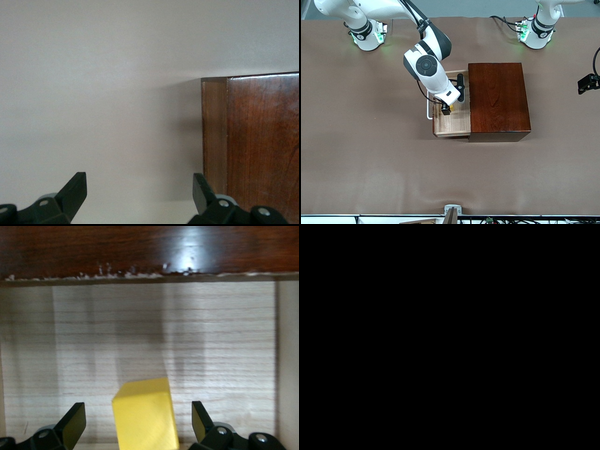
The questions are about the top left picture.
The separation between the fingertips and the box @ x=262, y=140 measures 29.3 cm.
